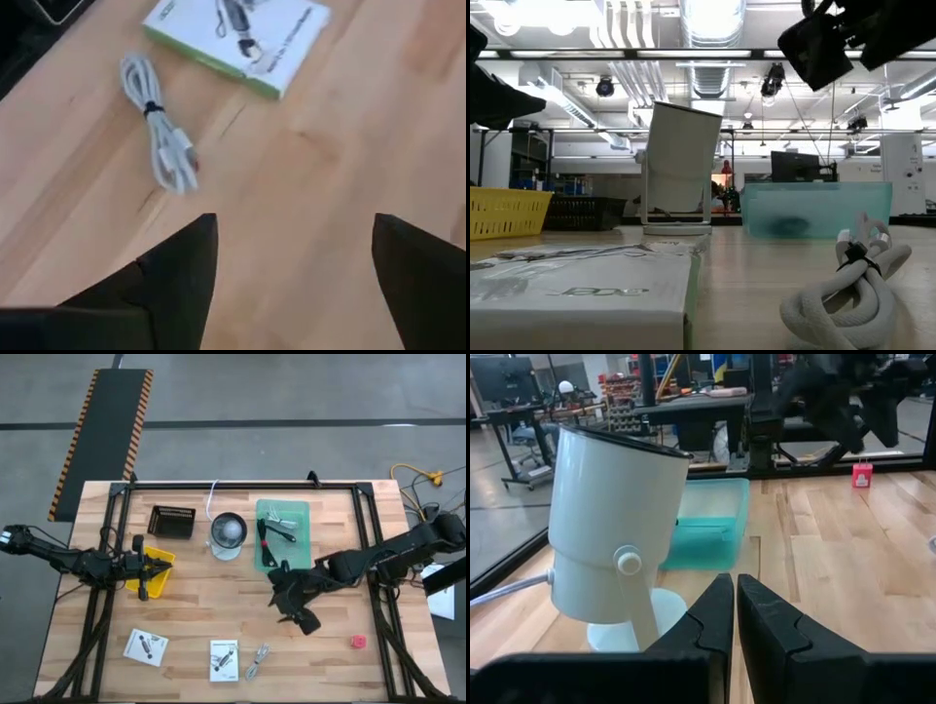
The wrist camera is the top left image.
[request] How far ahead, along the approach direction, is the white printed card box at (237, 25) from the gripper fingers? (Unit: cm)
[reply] The white printed card box at (237, 25) is 19.0 centimeters ahead.
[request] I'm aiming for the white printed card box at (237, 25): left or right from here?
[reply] It's left for the white printed card box at (237, 25).
